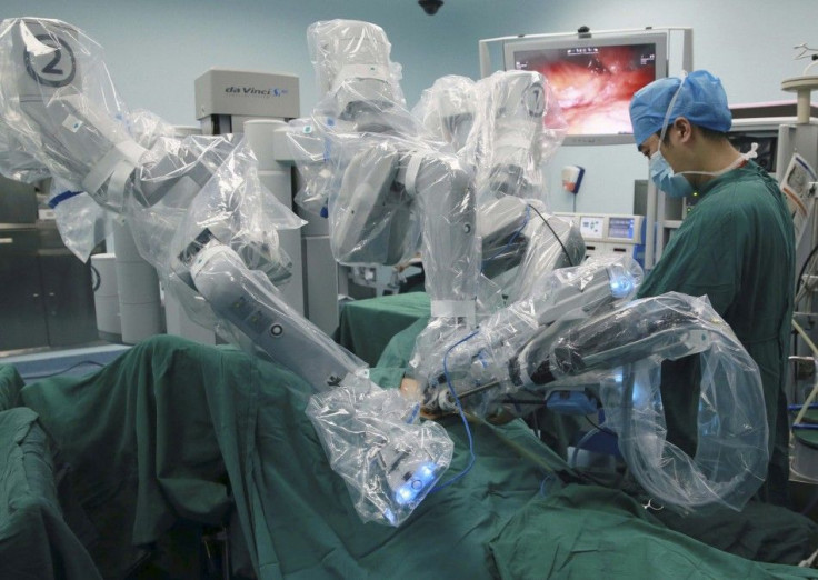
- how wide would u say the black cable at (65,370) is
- 0.01m
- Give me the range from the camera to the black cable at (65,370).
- 3.69m
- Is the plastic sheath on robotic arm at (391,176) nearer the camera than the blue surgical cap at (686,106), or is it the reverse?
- the plastic sheath on robotic arm
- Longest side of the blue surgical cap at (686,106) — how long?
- 0.23m
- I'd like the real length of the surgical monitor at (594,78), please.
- 0.60m
